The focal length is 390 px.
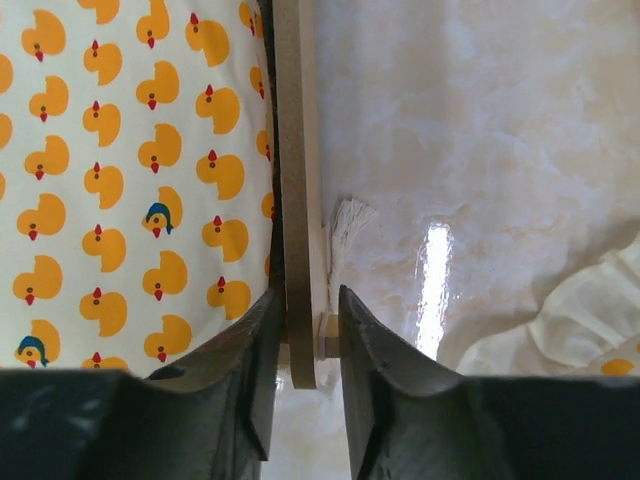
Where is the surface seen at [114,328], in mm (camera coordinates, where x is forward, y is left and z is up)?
(133, 70, -29)

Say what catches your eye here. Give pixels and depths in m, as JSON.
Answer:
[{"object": "end board", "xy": [295, 150], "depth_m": 0.132}]

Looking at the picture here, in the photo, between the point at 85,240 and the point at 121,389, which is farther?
the point at 85,240

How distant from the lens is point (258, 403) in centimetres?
10.1

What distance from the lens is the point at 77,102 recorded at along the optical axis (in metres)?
0.14

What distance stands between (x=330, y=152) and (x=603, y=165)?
0.544 feet

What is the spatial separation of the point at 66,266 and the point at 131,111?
0.191 ft

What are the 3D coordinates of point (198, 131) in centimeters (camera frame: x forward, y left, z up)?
(13.2, 4.1, 3.8)

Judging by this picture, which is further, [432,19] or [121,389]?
[432,19]

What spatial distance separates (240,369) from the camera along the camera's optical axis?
0.08 meters

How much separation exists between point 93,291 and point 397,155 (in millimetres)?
182

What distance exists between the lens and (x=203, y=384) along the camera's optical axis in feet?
0.22

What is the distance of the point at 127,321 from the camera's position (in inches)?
5.25

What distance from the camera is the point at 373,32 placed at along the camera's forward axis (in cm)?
23.8

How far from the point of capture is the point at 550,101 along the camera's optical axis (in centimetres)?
23.4

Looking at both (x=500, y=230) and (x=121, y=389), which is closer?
(x=121, y=389)

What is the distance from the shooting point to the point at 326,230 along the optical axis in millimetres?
251

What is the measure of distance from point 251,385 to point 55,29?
0.468 feet
